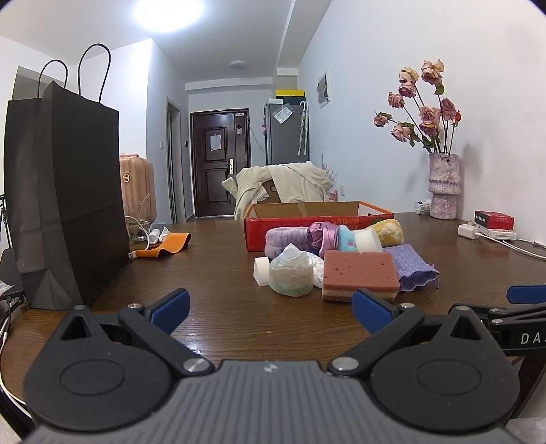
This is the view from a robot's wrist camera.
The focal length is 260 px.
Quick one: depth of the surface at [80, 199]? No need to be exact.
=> approx. 30 cm
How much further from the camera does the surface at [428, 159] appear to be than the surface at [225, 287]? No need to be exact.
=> approx. 57 cm
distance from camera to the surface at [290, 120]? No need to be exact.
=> approx. 303 cm
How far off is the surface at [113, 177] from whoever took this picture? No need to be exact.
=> approx. 42 cm
